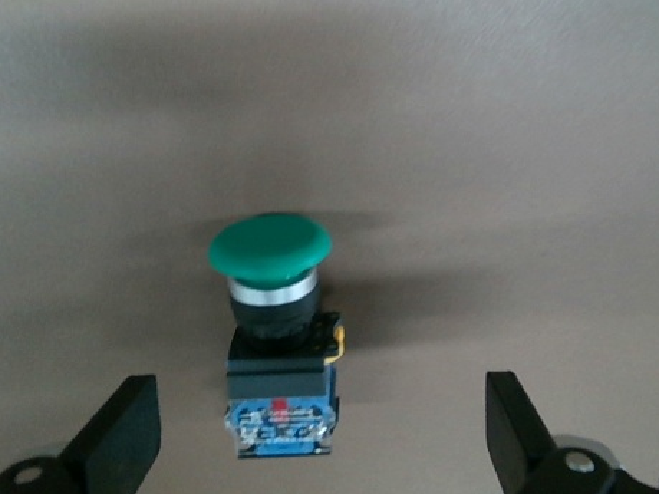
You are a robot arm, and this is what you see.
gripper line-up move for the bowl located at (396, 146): Not in this picture.
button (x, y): (273, 322)
